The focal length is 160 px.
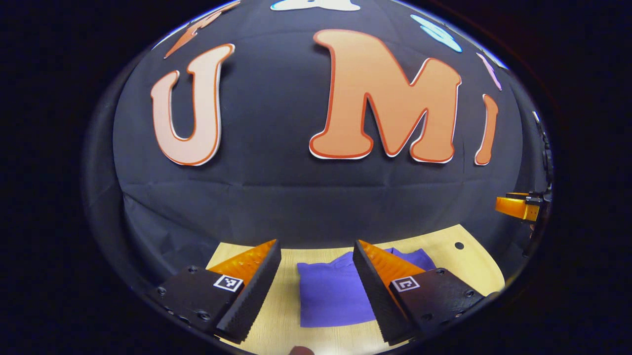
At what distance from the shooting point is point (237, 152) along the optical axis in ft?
1.063

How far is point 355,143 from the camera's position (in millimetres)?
302

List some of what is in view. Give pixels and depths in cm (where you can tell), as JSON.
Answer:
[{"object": "table", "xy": [445, 256]}, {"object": "purple garment", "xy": [331, 295], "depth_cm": 31.8}]

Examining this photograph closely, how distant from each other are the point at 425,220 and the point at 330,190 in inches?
15.61

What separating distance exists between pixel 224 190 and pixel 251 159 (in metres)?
0.141

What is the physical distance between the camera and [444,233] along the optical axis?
497 millimetres

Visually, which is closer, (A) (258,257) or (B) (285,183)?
(A) (258,257)

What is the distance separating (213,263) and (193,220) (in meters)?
0.191

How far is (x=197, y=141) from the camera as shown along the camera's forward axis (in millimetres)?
290

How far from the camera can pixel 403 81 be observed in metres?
0.216

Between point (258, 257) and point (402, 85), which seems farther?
point (402, 85)

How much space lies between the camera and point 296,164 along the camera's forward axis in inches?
13.61

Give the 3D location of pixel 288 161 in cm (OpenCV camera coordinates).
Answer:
(-6.0, -5.1, 34.1)

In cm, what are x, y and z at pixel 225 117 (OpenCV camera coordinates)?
(-19.2, -15.8, 27.2)

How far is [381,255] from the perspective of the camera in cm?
10.9

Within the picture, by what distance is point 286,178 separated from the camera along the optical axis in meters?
0.365

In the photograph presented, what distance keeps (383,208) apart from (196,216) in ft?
2.032

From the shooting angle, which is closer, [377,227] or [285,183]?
[285,183]
